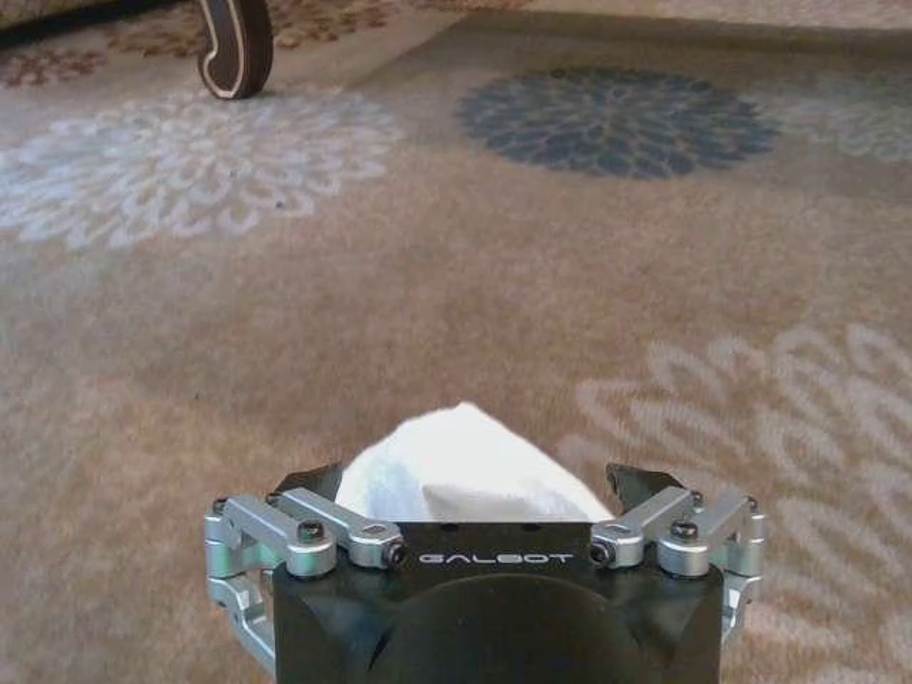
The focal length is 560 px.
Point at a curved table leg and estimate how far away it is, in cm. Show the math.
Position in the image: (235, 63)
Edge pixels: (207, 49), (271, 49)
Size in the image = 271 - 207 = 64 px
Real size: about 8.2 cm
Distance from the camera = focal length * real size / size in the image = 560 * 8.2 / 64 = 71.8 cm
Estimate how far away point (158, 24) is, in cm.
108.1
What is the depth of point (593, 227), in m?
0.47
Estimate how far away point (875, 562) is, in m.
0.24
